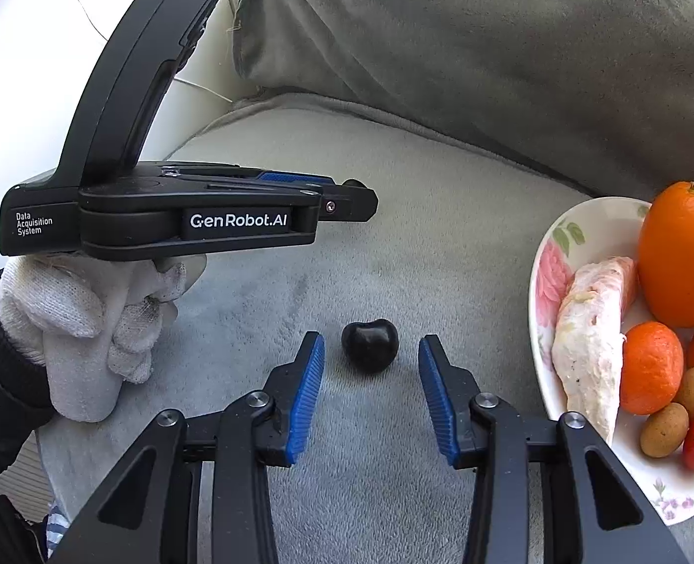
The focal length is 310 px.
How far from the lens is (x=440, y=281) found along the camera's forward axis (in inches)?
6.06

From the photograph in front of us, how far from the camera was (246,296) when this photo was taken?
173mm

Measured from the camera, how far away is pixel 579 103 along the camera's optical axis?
0.397ft

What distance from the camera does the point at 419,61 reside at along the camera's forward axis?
0.179 metres

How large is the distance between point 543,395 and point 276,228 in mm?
107

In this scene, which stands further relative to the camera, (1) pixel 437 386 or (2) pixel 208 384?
(2) pixel 208 384

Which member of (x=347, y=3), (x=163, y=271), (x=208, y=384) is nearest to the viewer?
(x=163, y=271)

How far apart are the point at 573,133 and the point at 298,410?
21.7cm

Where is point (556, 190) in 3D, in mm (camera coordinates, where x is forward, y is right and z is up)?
(174, 150, 65)

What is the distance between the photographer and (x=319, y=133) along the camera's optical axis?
0.890 ft

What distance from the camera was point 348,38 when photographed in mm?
204

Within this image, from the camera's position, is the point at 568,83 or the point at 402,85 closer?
the point at 568,83

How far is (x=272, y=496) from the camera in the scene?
0.345 feet

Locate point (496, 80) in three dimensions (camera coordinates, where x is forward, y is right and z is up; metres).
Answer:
(0.152, 0.097, 0.133)

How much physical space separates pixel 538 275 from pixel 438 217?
84 mm

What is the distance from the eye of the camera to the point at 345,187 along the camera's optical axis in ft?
0.495

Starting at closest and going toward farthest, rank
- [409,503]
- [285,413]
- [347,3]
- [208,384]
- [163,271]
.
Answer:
[285,413] < [409,503] < [163,271] < [208,384] < [347,3]

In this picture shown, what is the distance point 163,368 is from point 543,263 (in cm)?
20.7

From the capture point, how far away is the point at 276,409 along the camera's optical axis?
76mm

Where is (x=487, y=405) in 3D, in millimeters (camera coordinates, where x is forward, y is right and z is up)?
(74, 38, -35)

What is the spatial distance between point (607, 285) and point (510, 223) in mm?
90

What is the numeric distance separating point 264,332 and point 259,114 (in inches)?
11.84

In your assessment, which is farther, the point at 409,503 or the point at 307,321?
the point at 307,321
